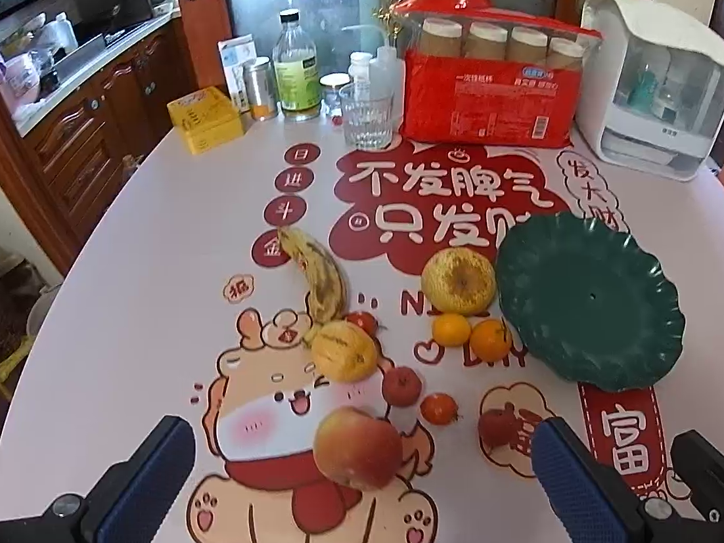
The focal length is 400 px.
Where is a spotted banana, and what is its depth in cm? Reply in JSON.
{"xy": [318, 278], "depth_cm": 39.3}
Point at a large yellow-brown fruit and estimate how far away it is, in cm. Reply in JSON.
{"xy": [458, 282], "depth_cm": 36.3}
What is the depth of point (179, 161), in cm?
59.9
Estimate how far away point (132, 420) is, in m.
0.34
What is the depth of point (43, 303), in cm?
116.3
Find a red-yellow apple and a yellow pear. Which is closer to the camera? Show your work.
Red-yellow apple: pixel (357, 447), depth ≈ 26.9 cm
Yellow pear: pixel (344, 351), depth ≈ 32.4 cm
Comparison: 26.9 < 32.4
Closer to the camera: red-yellow apple
